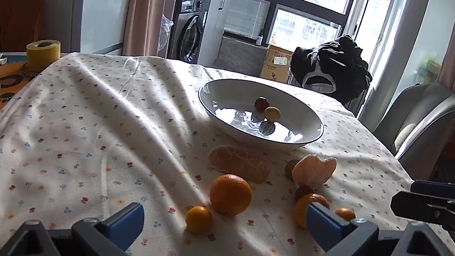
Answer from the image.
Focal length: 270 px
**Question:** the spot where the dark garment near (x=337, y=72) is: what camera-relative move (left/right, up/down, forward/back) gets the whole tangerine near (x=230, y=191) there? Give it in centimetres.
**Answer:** Right by 56.5 centimeters / up by 40.1 centimeters / forward by 98.9 centimeters

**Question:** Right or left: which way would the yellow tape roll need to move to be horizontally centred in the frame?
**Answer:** Right

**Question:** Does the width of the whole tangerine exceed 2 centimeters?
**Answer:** Yes

